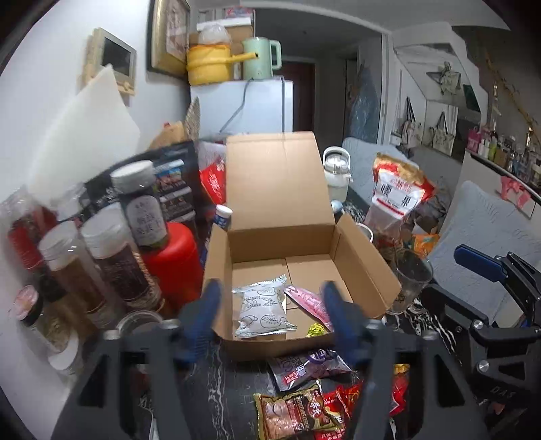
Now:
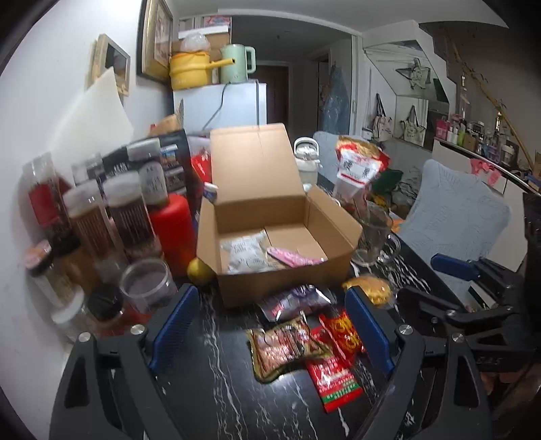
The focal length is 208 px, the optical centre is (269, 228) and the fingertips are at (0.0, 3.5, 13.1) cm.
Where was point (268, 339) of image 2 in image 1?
[277, 409]
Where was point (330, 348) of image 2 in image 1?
[341, 417]
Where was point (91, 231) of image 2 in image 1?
[75, 284]
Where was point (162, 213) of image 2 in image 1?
[160, 255]
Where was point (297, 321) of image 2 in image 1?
[311, 391]
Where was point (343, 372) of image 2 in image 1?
out of view
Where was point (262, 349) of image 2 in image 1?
[269, 418]
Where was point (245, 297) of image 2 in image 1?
[256, 356]
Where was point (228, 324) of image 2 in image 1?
[235, 381]
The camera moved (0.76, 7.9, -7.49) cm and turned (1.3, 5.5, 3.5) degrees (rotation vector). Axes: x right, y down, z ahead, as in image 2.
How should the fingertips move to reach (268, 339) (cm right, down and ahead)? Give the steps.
Match in image 1: (277, 409)
Lens distortion: too large to triangulate
Depth by eye ≈ 25.9 cm
Right of the camera ≈ -0.1 cm
Down from the camera ≈ 15.3 cm
From the fingertips = (right, down, depth) − fingertips = (-0.1, 15.3, 25.9) − (0.0, 3.5, 13.1) = (-0.1, 11.8, 12.8) cm
If I closed now, would that point be between the fingertips? no
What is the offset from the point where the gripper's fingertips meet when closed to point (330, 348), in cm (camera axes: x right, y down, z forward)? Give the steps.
Match in image 1: (341, 417)
Lens distortion: too large to triangulate
Depth by eye ≈ 26.3 cm
Right of the camera ≈ 9.1 cm
Down from the camera ≈ 17.7 cm
From the fingertips = (right, down, depth) − fingertips = (9.1, 17.7, 26.3) − (0.0, 3.5, 13.1) = (9.1, 14.2, 13.2) cm
If I closed now, would that point be between the fingertips? no
